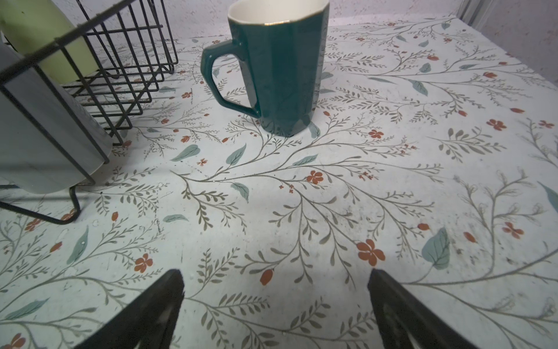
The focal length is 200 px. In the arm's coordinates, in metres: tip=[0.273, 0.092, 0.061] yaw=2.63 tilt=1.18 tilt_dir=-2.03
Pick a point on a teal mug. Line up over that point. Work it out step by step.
Teal mug: pixel (286, 69)
Going straight down, the gripper lands at: (285, 300)
Offset right in the image ≈ 0.015 m
Offset up in the image ≈ 0.139 m
Image right, in the arm's axes = (cos(yaw), sin(yaw)) = (cos(2.63), sin(2.63)) = (-0.872, 0.490)
Image up, in the arm's axes = (-sin(yaw), cos(yaw)) = (-0.490, -0.872)
Move = offset right × image right + offset up × image up = 0.015 × (-0.872, 0.490) + 0.139 × (-0.490, -0.872) = (-0.081, -0.114) m
New position = tip + move = (0.273, 0.092) + (-0.081, -0.114) = (0.192, -0.022) m
Length of the move = √((-0.081)² + (-0.114)²) = 0.140 m
Lined up before the move (within 0.02 m)? 0.140 ≥ 0.02, so no
